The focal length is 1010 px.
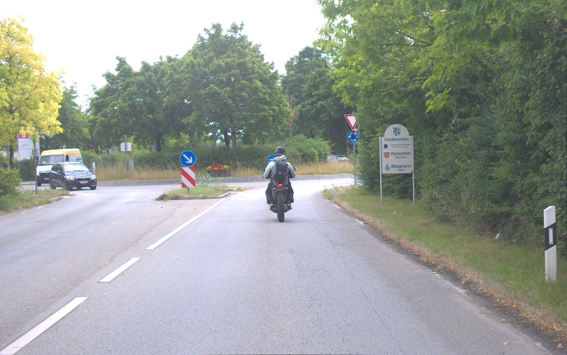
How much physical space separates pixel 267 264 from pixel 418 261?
91.6 inches

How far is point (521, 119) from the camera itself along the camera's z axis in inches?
649

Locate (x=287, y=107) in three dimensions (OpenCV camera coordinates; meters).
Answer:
(0.37, -4.05, 62.20)

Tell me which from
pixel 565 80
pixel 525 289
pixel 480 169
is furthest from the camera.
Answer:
pixel 480 169

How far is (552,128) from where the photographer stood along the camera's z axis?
1547cm

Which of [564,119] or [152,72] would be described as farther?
[152,72]

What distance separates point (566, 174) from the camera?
47.4ft

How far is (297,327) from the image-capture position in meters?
9.04

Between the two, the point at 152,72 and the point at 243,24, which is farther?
the point at 152,72

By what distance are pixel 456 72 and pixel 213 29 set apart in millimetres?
42649

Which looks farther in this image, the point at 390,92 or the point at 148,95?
the point at 148,95

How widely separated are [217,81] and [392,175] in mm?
27840

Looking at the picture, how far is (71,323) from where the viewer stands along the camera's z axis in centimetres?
919

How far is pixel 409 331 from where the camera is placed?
898cm

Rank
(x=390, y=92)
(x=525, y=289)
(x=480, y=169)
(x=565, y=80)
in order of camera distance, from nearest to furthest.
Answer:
(x=525, y=289) → (x=565, y=80) → (x=480, y=169) → (x=390, y=92)

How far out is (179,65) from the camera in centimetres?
6281

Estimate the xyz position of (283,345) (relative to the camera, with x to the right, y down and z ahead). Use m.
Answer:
(0.02, 1.38, 8.20)

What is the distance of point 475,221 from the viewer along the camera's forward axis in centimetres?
2098

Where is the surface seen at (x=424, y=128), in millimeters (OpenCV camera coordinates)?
(4081, -1275, 28833)

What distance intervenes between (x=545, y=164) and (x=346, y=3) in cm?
598

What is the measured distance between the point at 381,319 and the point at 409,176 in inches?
1000

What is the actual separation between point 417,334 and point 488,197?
35.9ft

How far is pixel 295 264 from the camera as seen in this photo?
47.2 feet
